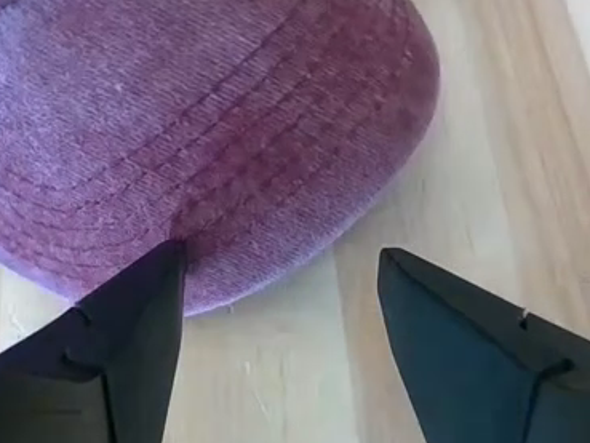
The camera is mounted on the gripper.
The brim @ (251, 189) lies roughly 0.019 meters from the fingertips.
